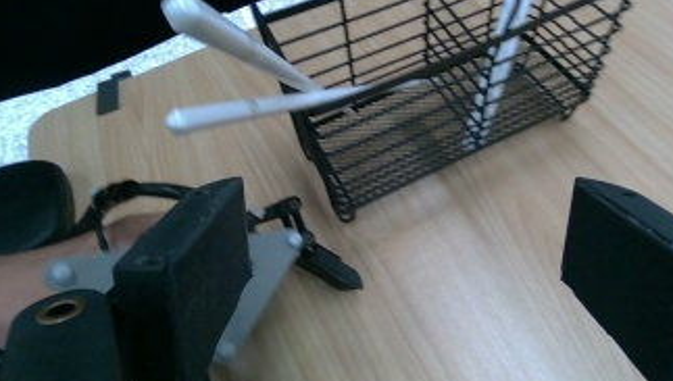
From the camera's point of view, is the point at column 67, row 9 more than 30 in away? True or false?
True
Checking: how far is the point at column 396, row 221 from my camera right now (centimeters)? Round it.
Approximately 32 cm
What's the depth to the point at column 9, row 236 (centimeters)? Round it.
Approximately 33 cm
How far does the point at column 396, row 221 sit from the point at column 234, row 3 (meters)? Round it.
Approximately 1.12 m
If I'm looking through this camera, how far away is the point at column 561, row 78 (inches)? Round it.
Approximately 14 in
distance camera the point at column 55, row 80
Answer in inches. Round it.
Approximately 46 in
